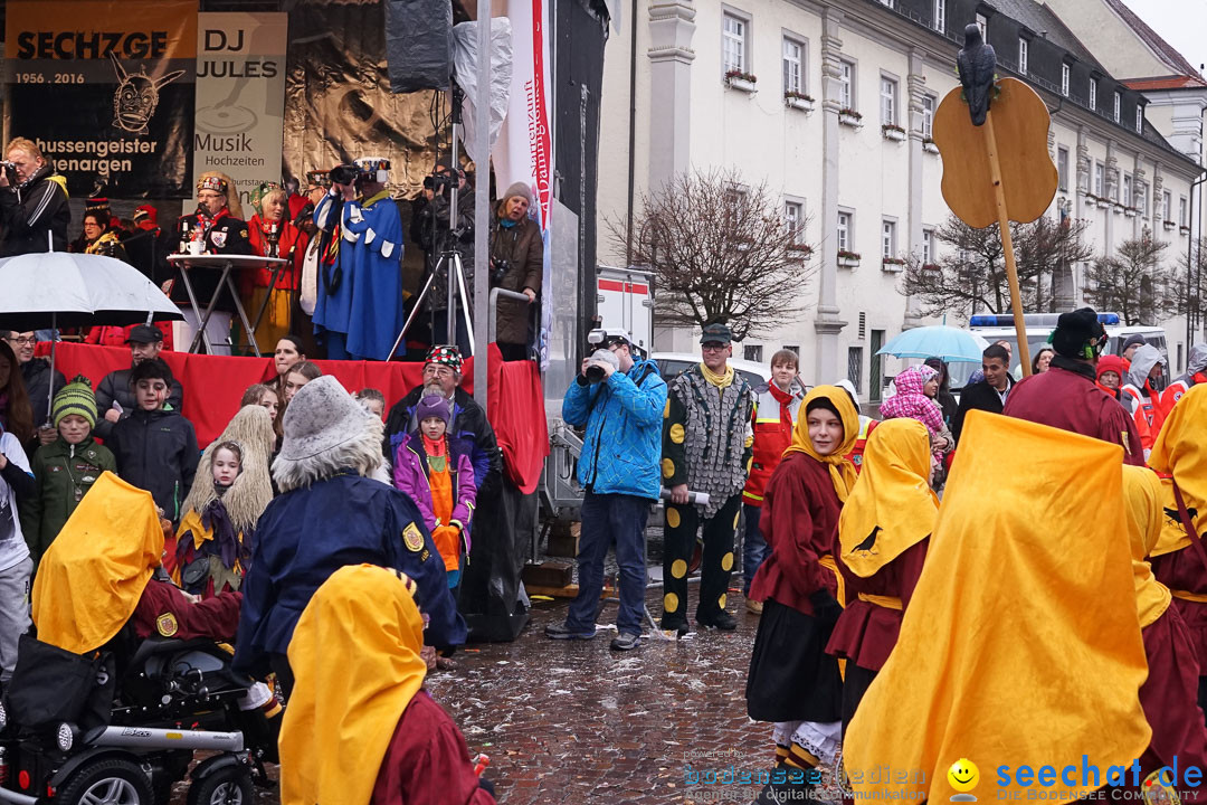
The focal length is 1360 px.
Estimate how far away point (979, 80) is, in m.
5.195
